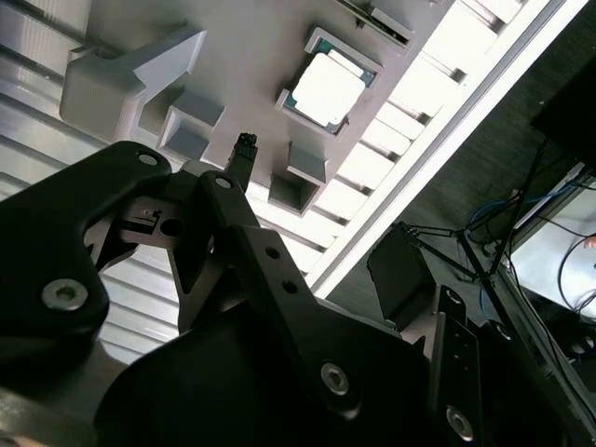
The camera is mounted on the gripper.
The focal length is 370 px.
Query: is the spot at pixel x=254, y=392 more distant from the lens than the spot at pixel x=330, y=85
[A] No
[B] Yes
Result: [A] No
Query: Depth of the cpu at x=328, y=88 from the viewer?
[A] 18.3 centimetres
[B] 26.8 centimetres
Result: [B] 26.8 centimetres
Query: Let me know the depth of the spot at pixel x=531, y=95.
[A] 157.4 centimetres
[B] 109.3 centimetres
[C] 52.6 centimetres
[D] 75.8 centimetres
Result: [B] 109.3 centimetres
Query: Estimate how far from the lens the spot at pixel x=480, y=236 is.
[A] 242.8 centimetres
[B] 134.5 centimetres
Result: [B] 134.5 centimetres
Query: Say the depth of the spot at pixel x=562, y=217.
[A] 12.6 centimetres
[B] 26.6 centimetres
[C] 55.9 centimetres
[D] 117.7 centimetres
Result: [D] 117.7 centimetres
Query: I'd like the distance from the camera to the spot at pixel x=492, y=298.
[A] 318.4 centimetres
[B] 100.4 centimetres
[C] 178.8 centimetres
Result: [B] 100.4 centimetres
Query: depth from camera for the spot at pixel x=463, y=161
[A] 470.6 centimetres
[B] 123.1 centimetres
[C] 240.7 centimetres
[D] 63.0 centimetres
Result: [B] 123.1 centimetres
